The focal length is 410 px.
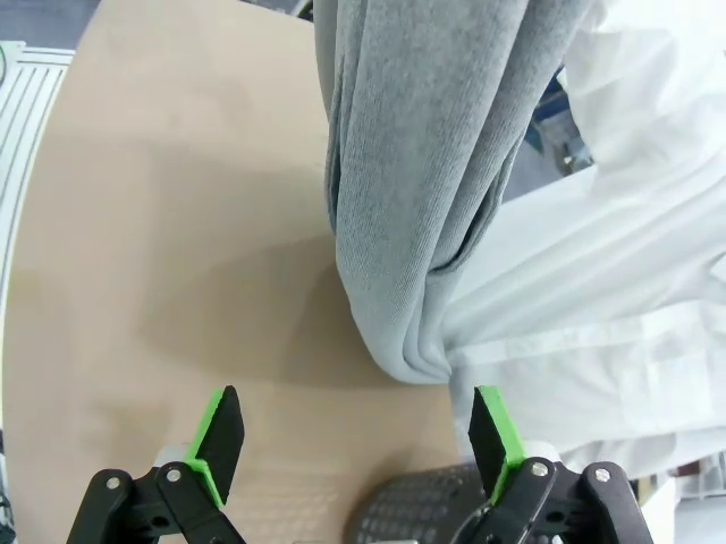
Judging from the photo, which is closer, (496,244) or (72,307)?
(72,307)

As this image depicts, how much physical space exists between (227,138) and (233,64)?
162 millimetres

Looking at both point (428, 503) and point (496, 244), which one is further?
point (496, 244)

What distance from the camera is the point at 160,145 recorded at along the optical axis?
1.543ft

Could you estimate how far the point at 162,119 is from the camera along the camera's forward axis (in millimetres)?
483

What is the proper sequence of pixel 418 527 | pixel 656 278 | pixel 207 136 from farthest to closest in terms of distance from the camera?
1. pixel 207 136
2. pixel 656 278
3. pixel 418 527

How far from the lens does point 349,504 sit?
0.455 m

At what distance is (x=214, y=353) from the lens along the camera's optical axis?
0.434m

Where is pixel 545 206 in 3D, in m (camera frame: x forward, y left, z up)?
(0.505, -0.241, 0.101)

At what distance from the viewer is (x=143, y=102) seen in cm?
47.4

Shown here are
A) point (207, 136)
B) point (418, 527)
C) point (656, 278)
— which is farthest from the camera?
point (207, 136)

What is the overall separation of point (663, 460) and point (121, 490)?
754 millimetres

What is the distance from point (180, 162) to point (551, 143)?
3465 mm

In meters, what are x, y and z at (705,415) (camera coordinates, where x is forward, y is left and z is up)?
(0.413, -0.481, -0.188)

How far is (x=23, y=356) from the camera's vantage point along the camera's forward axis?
1.021 feet

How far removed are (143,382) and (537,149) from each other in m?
3.267

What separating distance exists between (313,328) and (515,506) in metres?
0.443

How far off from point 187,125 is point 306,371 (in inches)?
14.45

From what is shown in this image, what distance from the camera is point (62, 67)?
53.4cm

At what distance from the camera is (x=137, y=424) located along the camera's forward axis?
1.186 ft

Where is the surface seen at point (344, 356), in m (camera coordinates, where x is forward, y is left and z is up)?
(0.523, 0.025, -0.095)

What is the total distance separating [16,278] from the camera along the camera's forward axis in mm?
328

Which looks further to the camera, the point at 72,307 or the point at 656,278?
the point at 656,278
